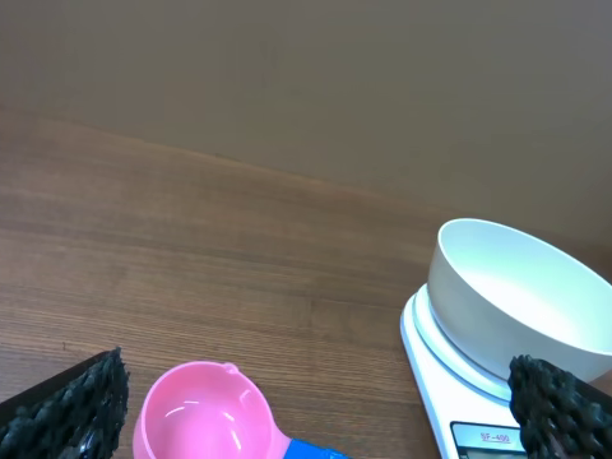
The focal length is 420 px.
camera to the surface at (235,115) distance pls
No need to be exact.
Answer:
Looks like 58 centimeters.
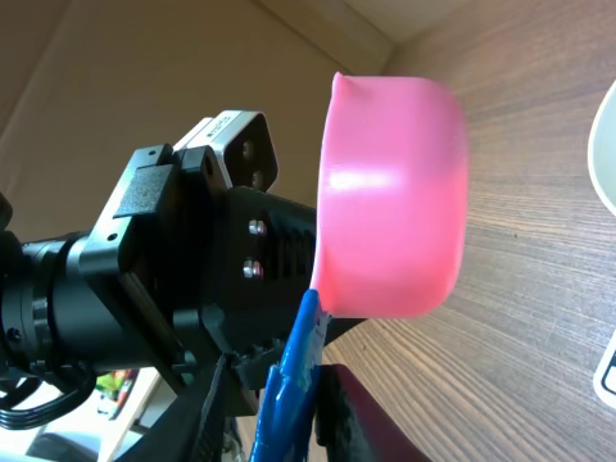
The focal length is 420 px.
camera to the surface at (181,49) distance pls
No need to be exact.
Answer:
Looks like 80 centimeters.
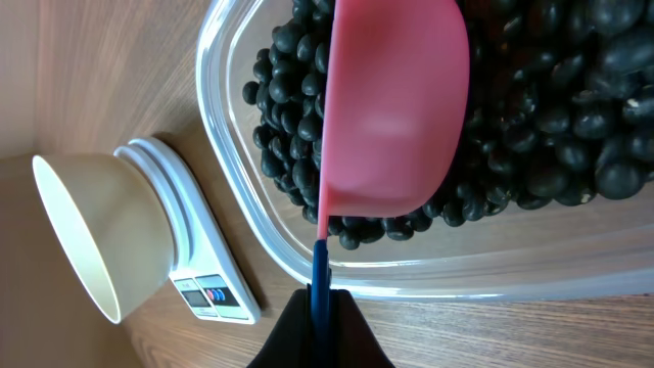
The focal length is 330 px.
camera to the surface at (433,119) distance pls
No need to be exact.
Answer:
Looks like 9 centimeters.
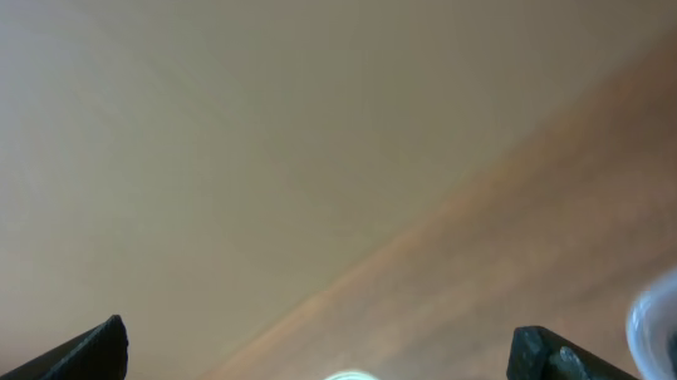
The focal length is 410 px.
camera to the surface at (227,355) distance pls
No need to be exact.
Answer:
Looks like 79 centimeters.
